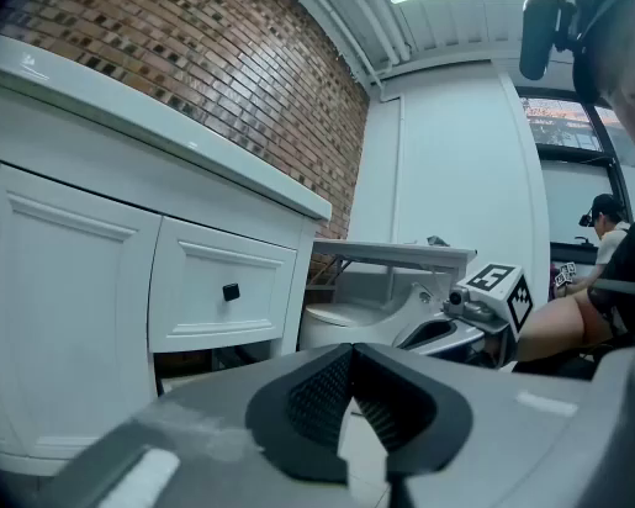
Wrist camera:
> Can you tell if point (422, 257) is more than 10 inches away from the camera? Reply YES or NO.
YES
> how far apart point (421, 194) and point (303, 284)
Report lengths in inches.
42.3 inches
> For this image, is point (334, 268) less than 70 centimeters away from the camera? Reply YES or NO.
NO
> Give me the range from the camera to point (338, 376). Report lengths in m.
0.091 meters
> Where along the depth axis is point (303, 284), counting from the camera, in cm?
48.5 centimeters
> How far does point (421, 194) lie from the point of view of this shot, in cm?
110.4 centimeters
